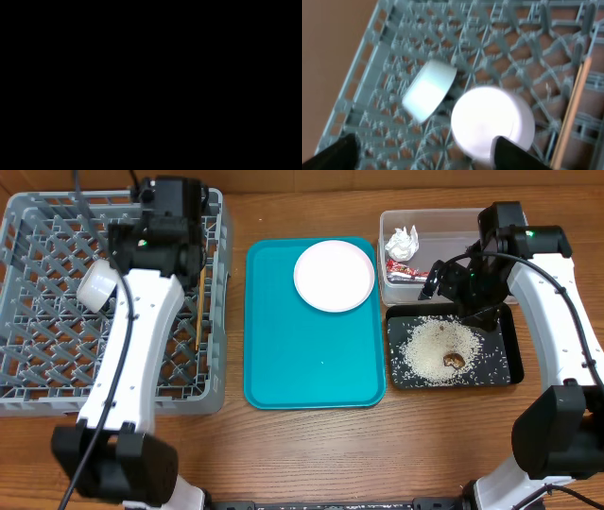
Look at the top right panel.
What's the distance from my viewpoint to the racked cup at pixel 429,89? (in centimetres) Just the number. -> 30.5
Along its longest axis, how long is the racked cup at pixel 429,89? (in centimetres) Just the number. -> 10.6
